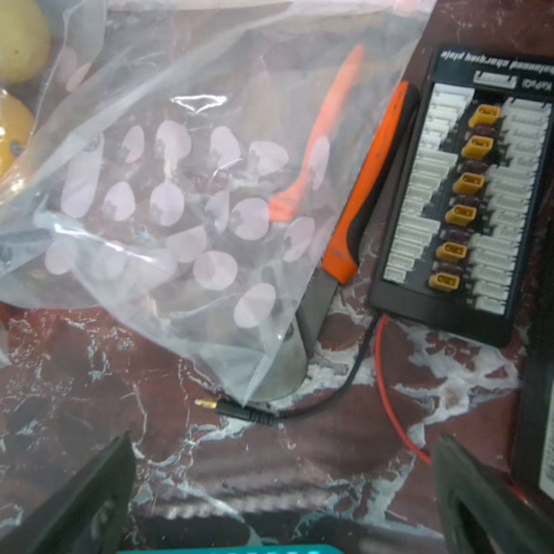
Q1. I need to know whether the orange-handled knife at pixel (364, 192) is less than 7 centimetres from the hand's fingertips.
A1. no

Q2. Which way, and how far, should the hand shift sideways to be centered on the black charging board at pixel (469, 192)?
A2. Something like 9.6 centimetres right.

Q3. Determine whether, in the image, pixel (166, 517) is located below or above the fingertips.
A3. Pixel (166, 517) appears below the fingertips in the image.

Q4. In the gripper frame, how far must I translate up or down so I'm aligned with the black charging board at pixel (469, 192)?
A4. 5.1 centimetres up relative to the gripper axis.

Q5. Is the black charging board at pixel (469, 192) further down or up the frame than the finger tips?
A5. In the frame, the black charging board at pixel (469, 192) appears further up.

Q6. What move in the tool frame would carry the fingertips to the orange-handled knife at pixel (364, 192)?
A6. Shift 4.3 centimetres right, 4.9 centimetres up and 10.7 centimetres forward.

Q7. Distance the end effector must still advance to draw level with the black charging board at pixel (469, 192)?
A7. I'd say 10.0 centimetres.

